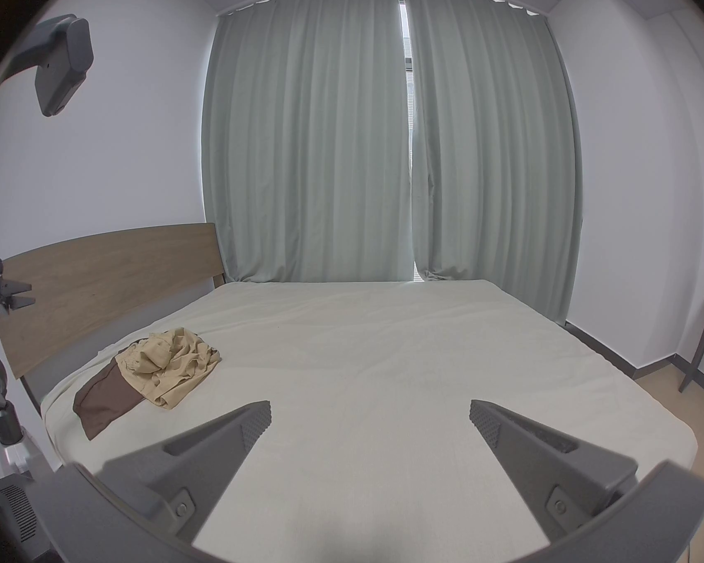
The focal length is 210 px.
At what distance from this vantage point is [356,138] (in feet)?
4.074

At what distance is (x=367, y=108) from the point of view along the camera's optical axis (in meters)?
1.172

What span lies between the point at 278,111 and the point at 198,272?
3.997 ft

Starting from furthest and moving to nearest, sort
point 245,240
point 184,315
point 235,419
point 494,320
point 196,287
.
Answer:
1. point 245,240
2. point 196,287
3. point 184,315
4. point 494,320
5. point 235,419

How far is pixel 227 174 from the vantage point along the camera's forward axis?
1369mm

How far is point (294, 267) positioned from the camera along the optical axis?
1540 millimetres

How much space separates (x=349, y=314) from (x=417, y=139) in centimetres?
115.5

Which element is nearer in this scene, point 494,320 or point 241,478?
point 241,478

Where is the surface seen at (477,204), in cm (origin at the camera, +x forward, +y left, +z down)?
(122.9, -81.1, -51.6)

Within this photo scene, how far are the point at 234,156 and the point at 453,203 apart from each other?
1539 mm

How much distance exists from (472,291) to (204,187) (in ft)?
6.488

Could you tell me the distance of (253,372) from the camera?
54.3 cm

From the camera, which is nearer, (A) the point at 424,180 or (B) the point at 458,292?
(B) the point at 458,292

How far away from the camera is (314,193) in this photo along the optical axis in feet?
4.495

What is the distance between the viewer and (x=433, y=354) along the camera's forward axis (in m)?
0.577

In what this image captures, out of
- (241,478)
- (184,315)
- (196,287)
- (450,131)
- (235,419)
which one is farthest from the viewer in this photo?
(196,287)

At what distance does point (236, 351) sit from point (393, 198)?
119.7 cm

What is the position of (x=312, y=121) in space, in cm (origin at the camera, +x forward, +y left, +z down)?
(121.6, 27.2, -104.0)

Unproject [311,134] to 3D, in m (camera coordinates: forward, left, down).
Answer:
(1.242, 0.272, -0.950)

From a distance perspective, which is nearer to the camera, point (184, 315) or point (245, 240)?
point (184, 315)

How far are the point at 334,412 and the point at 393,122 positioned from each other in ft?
5.035

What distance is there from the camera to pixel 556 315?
1.291m

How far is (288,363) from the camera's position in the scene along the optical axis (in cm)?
58.3
